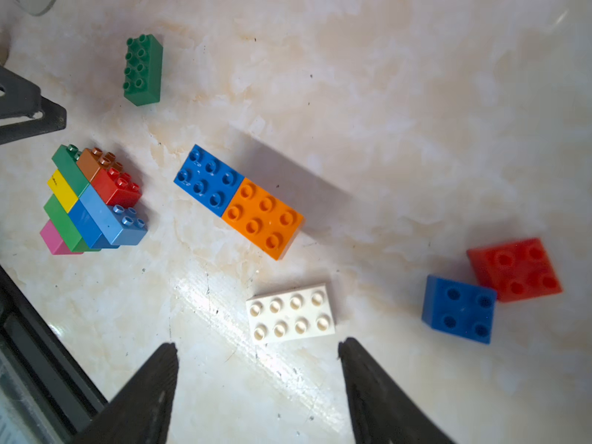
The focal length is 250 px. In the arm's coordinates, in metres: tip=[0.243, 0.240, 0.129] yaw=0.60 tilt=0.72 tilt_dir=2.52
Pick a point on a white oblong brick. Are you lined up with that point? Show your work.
White oblong brick: at (291, 313)
Going straight down, the gripper lands at: (298, 314)
Offset right in the picture ≈ -0.005 m
Offset up in the picture ≈ 0.000 m
Picture right, in the arm's axes = (cos(yaw), sin(yaw)) = (cos(0.60), sin(0.60)) = (0.825, 0.565)
Picture up, in the arm's axes = (-sin(yaw), cos(yaw)) = (-0.565, 0.825)
Move = offset right × picture right + offset up × picture up = -0.005 × (0.825, 0.565) + 0.000 × (-0.565, 0.825) = (-0.004, -0.003) m
Target = tip + move = (0.243, 0.240) + (-0.004, -0.003) = (0.239, 0.237) m
Length of the move = √((-0.004)² + (-0.003)²) = 0.005 m
Lined up (within 0.02 m)? 0.005 < 0.02, so yes
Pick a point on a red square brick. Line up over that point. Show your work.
Red square brick: at (515, 268)
Going straight down, the gripper lands at: (298, 314)
Offset right in the picture ≈ 0.140 m
Offset up in the picture ≈ 0.033 m
Picture right, in the arm's axes = (cos(yaw), sin(yaw)) = (cos(0.60), sin(0.60)) = (0.825, 0.565)
Picture up, in the arm's axes = (-sin(yaw), cos(yaw)) = (-0.565, 0.825)
Move = offset right × picture right + offset up × picture up = 0.140 × (0.825, 0.565) + 0.033 × (-0.565, 0.825) = (0.097, 0.106) m
Target = tip + move = (0.243, 0.240) + (0.097, 0.106) = (0.340, 0.346) m
Length of the move = √(0.097² + 0.106²) = 0.144 m
Lined up already (within 0.02 m)? 0.144 ≥ 0.02, so no
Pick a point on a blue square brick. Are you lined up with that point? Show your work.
Blue square brick: at (460, 307)
Going straight down, the gripper lands at: (298, 314)
Offset right in the picture ≈ 0.107 m
Offset up in the picture ≈ 0.009 m
Picture right, in the arm's axes = (cos(yaw), sin(yaw)) = (cos(0.60), sin(0.60)) = (0.825, 0.565)
Picture up, in the arm's axes = (-sin(yaw), cos(yaw)) = (-0.565, 0.825)
Move = offset right × picture right + offset up × picture up = 0.107 × (0.825, 0.565) + 0.009 × (-0.565, 0.825) = (0.083, 0.068) m
Target = tip + move = (0.243, 0.240) + (0.083, 0.068) = (0.326, 0.308) m
Length of the move = √(0.083² + 0.068²) = 0.107 m
Lined up (within 0.02 m)? 0.107 ≥ 0.02, so no
